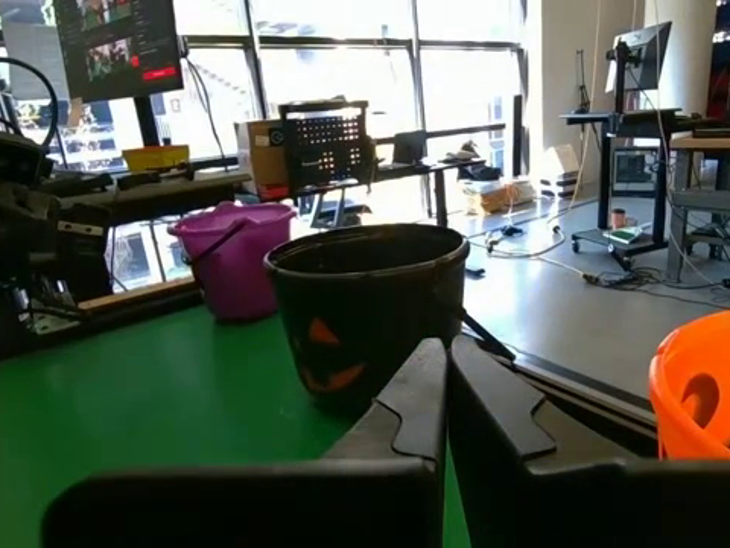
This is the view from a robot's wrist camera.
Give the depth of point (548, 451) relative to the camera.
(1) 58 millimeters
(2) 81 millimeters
(1)
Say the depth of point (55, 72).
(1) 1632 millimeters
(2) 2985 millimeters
(2)
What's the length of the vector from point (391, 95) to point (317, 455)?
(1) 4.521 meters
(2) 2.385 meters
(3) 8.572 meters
(1)
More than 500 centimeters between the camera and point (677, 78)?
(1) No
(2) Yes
(1)
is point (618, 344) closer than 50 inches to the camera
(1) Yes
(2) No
(2)
